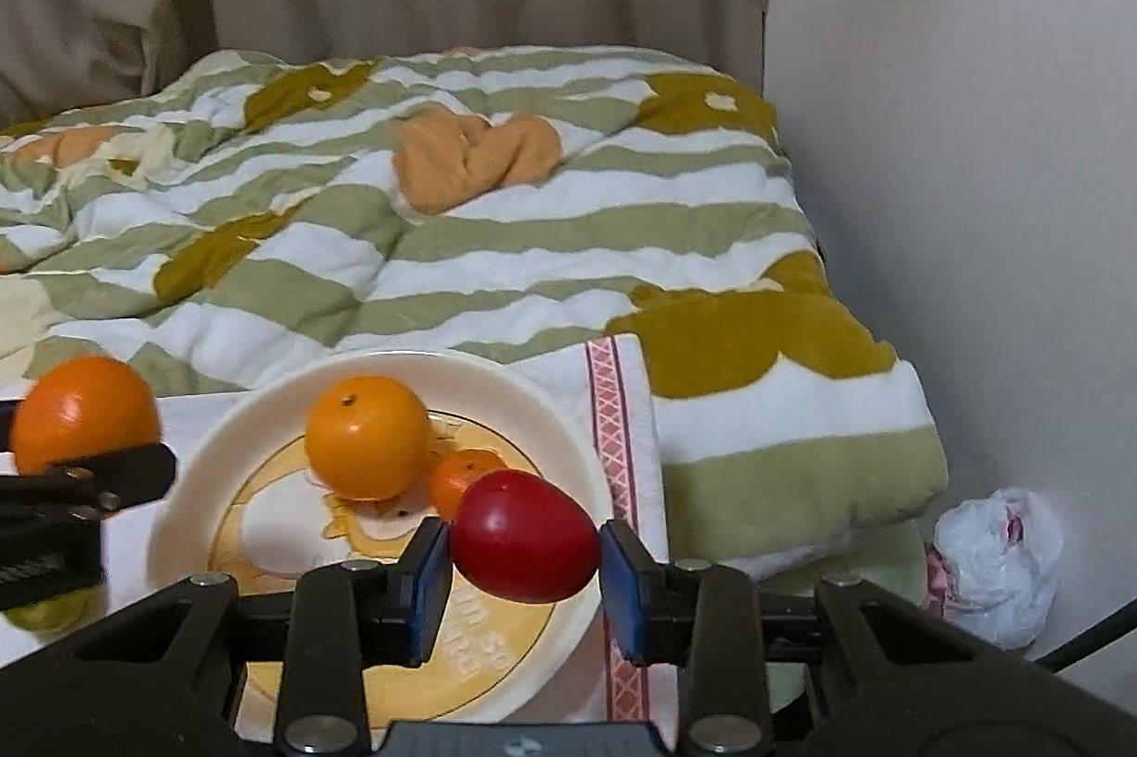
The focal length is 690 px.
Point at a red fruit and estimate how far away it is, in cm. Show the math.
Position in the image: (523, 538)
Endpoints: (498, 597), (553, 485)
Apparent span = sqrt((553 - 498)^2 + (597 - 485)^2) = 125 px
Actual span: about 2.6 cm
Distance = focal length * actual span / apparent span = 690 * 2.6 / 125 = 14.4 cm
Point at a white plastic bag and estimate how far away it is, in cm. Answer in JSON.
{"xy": [1000, 546], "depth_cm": 52.6}
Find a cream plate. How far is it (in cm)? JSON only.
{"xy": [246, 510], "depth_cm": 31.0}
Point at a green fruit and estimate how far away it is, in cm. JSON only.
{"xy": [46, 621], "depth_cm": 25.1}
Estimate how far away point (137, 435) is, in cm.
19.8
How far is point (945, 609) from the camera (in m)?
0.54
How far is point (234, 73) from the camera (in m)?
1.11
